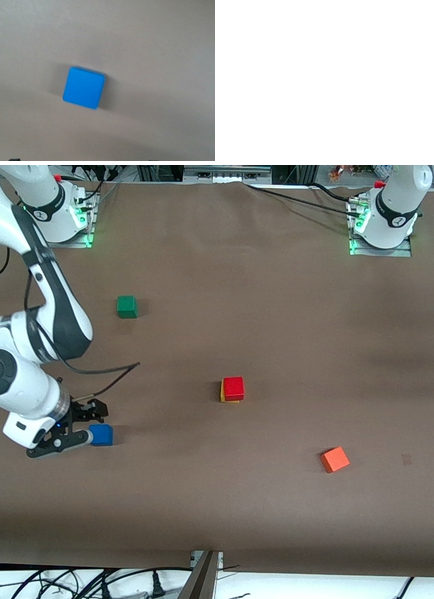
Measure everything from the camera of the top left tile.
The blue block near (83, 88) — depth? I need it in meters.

0.297 metres.

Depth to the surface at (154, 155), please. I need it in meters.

0.355 metres.

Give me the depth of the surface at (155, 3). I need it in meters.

0.326 metres.

